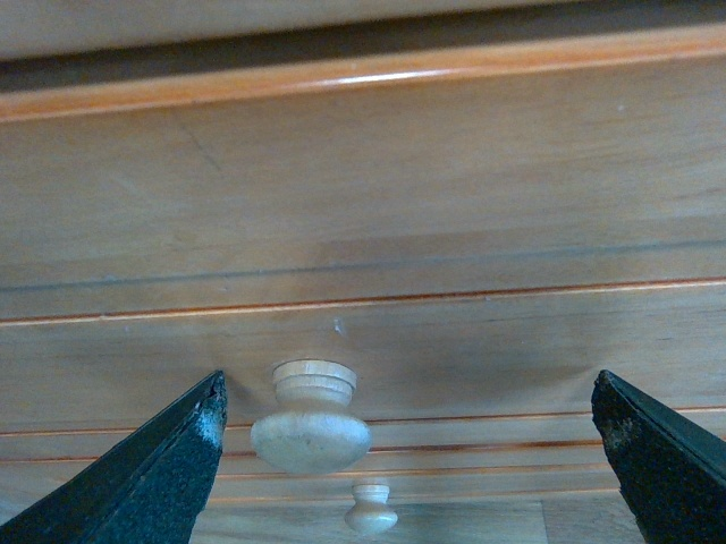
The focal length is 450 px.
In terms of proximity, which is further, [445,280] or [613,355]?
[613,355]

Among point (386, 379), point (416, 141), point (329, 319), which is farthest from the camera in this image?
point (386, 379)

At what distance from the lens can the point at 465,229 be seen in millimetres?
64

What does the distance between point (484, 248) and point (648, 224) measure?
2.3 cm

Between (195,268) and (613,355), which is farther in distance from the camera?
(613,355)

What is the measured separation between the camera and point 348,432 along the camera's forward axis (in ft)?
0.297

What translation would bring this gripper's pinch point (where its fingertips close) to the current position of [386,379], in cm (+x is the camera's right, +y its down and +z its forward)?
(-0.3, 0.1, 0.2)

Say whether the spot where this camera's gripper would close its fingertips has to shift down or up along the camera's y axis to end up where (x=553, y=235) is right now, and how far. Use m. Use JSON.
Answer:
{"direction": "up", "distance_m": 0.029}

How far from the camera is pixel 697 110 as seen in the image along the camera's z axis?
5.2 centimetres

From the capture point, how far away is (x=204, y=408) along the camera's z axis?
84 mm

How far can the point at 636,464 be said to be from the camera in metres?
0.084

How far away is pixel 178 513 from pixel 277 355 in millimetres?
33

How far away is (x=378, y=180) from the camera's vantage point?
57 millimetres

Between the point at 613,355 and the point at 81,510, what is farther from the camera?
the point at 613,355

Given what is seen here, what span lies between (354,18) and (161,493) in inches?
2.98

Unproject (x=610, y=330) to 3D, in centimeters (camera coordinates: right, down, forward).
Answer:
(4.8, 1.0, 8.8)

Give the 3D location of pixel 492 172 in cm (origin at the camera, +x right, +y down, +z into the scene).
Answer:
(1.6, -1.3, 5.6)

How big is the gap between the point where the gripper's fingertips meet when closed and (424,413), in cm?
2.5

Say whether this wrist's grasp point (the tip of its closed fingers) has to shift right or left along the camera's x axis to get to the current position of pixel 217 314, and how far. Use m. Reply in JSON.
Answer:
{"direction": "left", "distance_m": 0.035}

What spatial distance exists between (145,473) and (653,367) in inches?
4.10

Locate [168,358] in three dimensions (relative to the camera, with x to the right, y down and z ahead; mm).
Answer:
(-41, 17, 95)

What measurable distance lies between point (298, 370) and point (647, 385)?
0.083m

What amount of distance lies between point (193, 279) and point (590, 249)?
0.205ft

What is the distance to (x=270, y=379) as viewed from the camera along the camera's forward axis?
0.102 m

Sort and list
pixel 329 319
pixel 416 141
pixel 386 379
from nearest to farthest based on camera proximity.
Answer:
pixel 416 141, pixel 329 319, pixel 386 379

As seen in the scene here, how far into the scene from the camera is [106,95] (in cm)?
5.2

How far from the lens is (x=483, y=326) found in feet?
0.278
